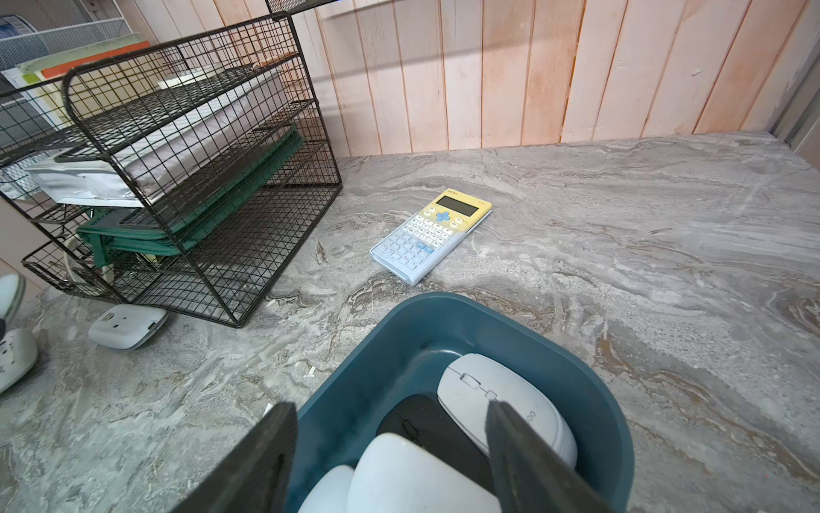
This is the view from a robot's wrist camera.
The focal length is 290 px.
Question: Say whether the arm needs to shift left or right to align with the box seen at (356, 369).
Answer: left

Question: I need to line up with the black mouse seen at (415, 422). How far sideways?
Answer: right 1.5 cm

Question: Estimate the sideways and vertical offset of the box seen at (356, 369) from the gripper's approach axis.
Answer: left 3.0 cm, then down 8.6 cm

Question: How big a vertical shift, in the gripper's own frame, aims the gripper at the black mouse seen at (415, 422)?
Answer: down 11.6 cm

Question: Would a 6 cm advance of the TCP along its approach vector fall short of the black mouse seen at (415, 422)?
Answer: yes

